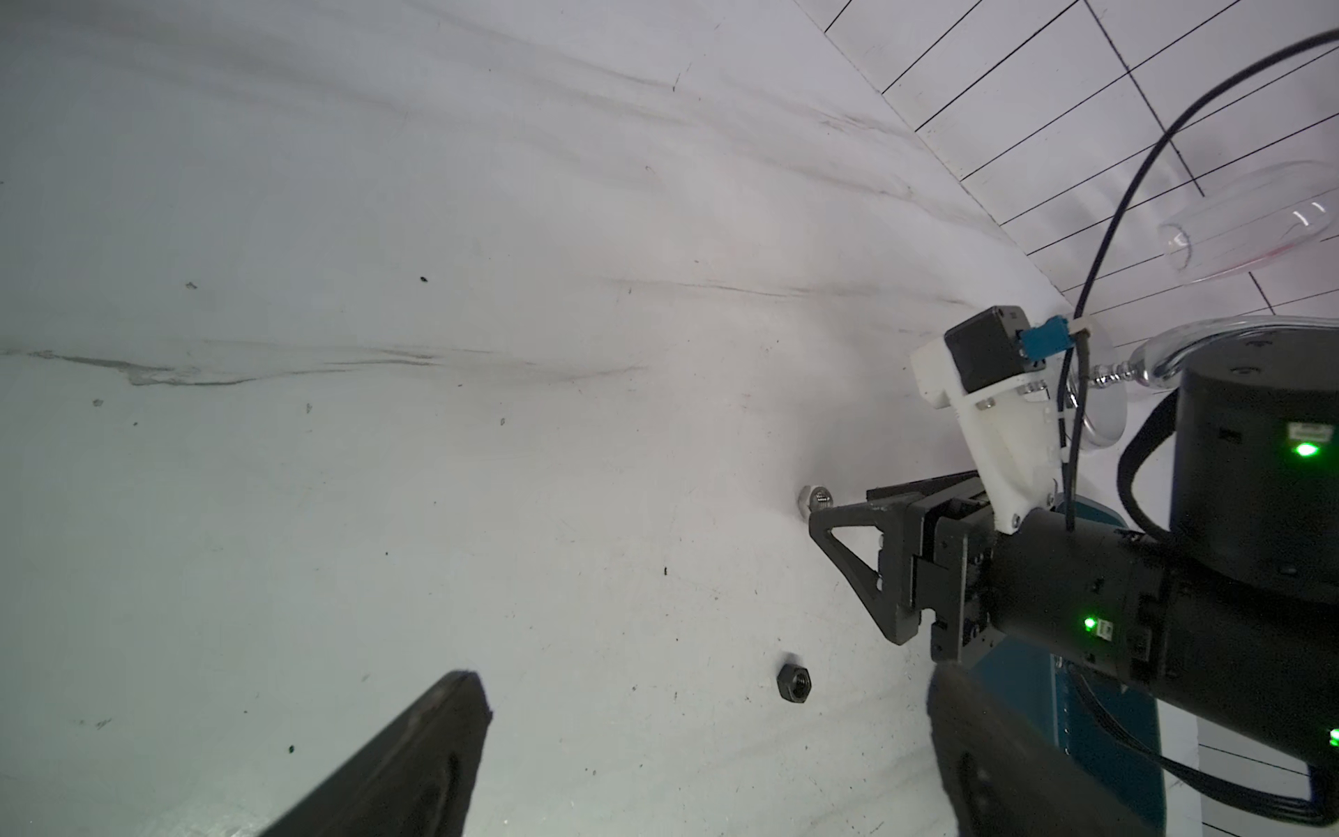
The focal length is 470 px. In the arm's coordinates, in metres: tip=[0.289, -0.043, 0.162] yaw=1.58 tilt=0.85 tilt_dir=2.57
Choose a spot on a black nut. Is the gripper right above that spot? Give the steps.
Black nut: at (792, 681)
Where the gripper would land: (516, 596)
Gap right in the picture ≈ 0.159 m
Gap up in the picture ≈ -0.054 m
Picture right, in the arm's axes = (cos(yaw), sin(yaw)) = (cos(1.58), sin(1.58)) = (-0.009, 1.000)
Picture up, in the arm's axes = (-sin(yaw), cos(yaw)) = (-1.000, -0.009)
Move = gap right * picture right + gap up * picture up = 0.159 * (-0.009, 1.000) + (-0.054) * (-1.000, -0.009) = (0.053, 0.159) m
Target = tip + move = (0.289, -0.043) + (0.053, 0.159) = (0.342, 0.116) m
Length of the move = sqrt(0.053^2 + 0.159^2) = 0.168 m
Lined up (within 0.02 m)? 0.168 >= 0.02, so no
